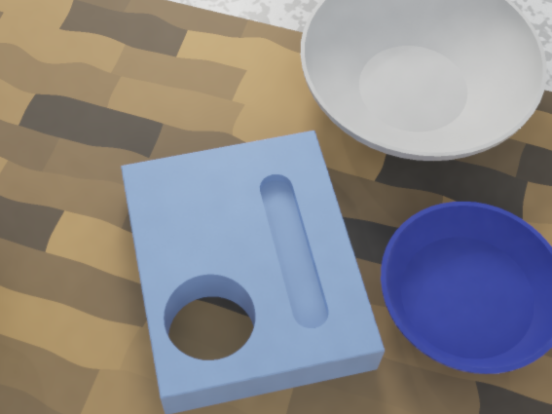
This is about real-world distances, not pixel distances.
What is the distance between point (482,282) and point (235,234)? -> 4.3 in
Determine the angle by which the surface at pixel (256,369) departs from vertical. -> 90 deg
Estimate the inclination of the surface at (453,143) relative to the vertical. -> 58 deg
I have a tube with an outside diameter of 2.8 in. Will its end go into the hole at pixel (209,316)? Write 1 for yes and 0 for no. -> 0
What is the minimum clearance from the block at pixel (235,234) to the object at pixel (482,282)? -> 0.3 in
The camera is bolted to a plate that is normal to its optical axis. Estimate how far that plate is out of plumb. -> 61 deg
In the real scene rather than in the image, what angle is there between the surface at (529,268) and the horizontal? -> 47 deg
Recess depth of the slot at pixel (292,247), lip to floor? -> 0.2 in
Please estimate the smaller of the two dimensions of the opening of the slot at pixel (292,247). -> 0.6 in
